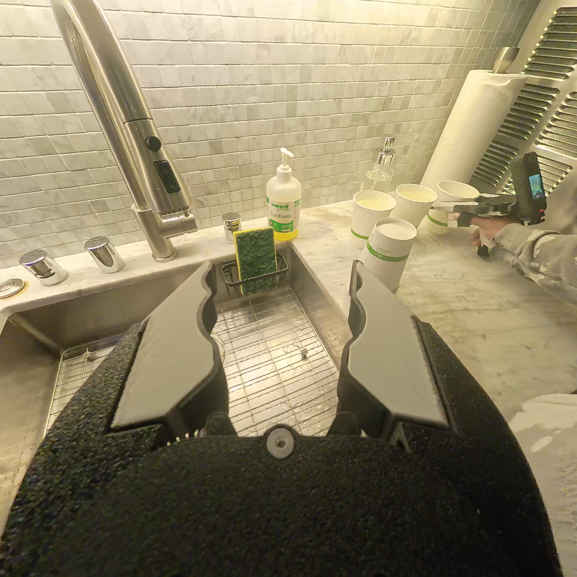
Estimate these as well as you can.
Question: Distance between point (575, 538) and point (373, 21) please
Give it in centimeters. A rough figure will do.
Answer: Looks like 73 centimeters.

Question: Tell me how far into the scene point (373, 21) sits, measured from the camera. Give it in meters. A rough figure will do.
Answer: Close to 0.46 meters.

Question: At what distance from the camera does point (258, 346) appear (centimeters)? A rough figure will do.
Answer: Point (258, 346) sits about 59 centimeters away.

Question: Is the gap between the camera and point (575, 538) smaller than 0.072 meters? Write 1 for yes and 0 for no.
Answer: 0

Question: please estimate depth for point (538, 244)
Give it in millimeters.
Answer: It's roughly 419 millimeters from the lens.

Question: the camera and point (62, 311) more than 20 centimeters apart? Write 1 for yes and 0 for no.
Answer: 1

